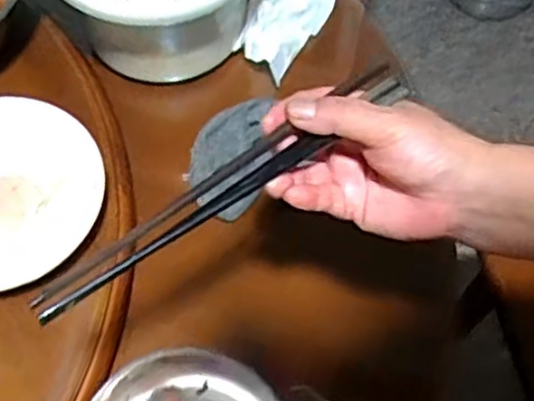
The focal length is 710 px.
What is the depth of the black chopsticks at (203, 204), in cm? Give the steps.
Opposite edges: (36, 314), (400, 73)
Physical size ~ 24.1 cm
Size in pixels = sqrt((400 - 36)**2 + (314 - 73)**2) = 437 px
Distance = focal length * physical size / size in pixels = 710 * 24.1 / 437 = 39.2 cm
